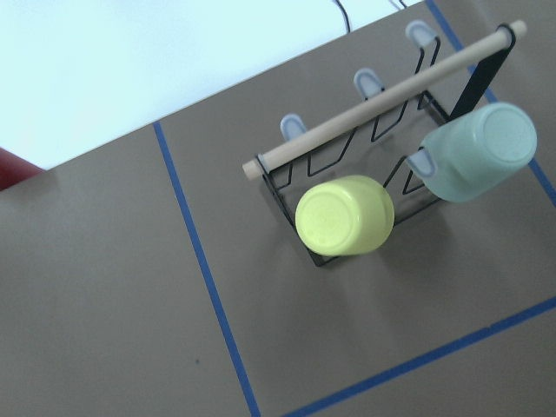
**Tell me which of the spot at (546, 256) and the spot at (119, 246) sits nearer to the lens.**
The spot at (546, 256).

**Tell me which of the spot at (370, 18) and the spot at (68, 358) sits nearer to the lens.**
The spot at (68, 358).

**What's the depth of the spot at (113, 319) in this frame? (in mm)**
Roughly 495 mm.

